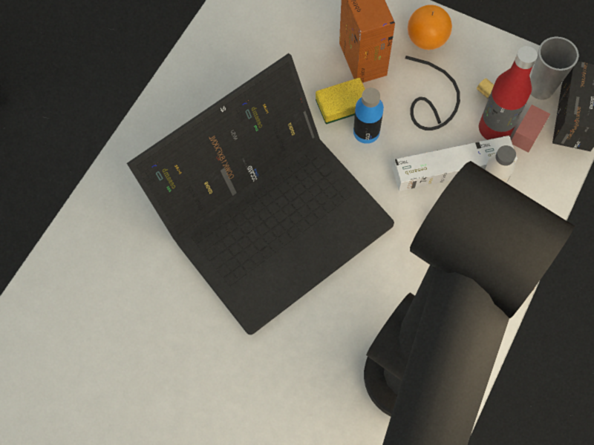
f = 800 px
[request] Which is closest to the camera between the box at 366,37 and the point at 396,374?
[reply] the point at 396,374
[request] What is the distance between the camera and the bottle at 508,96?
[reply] around 1.28 metres
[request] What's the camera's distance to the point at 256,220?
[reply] around 1.35 metres
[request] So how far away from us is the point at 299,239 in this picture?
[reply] around 1.34 metres
